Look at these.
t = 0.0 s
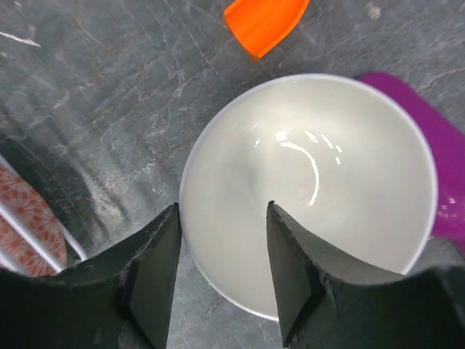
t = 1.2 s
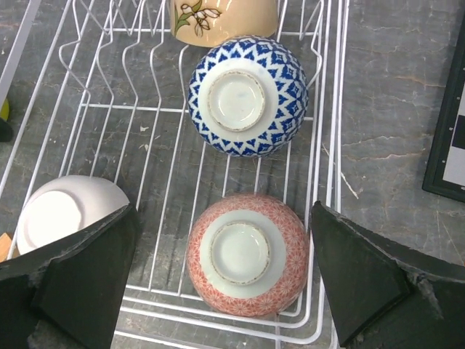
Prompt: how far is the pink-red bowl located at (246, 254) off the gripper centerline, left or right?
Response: Right by 1.6 cm

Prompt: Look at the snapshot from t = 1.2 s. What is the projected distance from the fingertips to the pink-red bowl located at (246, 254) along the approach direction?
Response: 2.3 cm

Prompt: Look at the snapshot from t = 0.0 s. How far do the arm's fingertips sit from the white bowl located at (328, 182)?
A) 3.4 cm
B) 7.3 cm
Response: B) 7.3 cm

